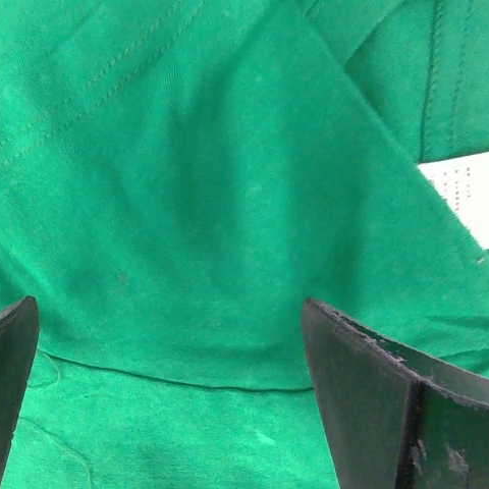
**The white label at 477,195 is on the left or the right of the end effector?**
right

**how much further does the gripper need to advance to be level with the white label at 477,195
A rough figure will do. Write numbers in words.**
two centimetres

